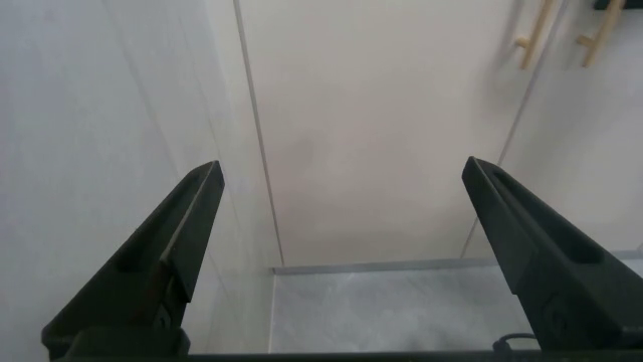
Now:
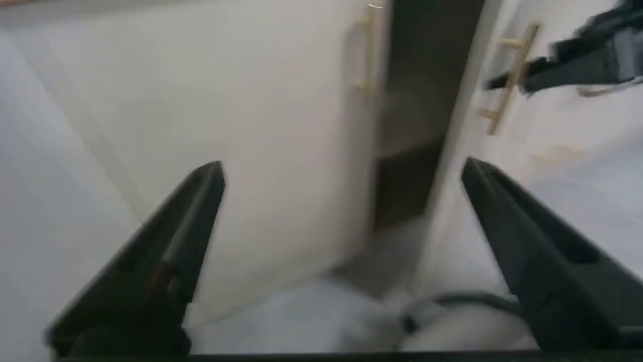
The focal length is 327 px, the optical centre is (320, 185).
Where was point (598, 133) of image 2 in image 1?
out of view
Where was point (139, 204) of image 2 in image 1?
[253, 116]
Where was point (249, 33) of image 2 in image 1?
out of view
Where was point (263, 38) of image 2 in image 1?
out of view
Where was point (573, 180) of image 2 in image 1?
out of view
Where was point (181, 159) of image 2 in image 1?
[303, 79]
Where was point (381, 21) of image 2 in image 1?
out of view
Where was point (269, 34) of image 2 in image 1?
out of view
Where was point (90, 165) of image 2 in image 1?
[225, 61]
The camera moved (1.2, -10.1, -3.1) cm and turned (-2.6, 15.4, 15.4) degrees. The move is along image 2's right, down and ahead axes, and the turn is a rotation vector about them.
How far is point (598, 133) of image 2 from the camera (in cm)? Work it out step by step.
Same point in image 1: out of view, so can't triangulate
Depth: about 88.3 cm
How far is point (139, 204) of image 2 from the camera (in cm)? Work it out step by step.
Same point in image 1: (253, 116)
Lens distortion: small
With the camera's turn undone = (253, 116) rotated by (2.6, -15.4, -15.4) degrees = (132, 128)
Shift in y = 128 - 204 = -76 px
Pixels from centre = 128 - 185 = -57 px
Depth = (focal length * move down - pixels from centre * move ahead) / shift = (327 * (-10.1) - (-57) * (-3.1)) / (-76) = (-3302.7 - 176.7) / (-76) = -3479.4 / (-76) = 45.8 cm
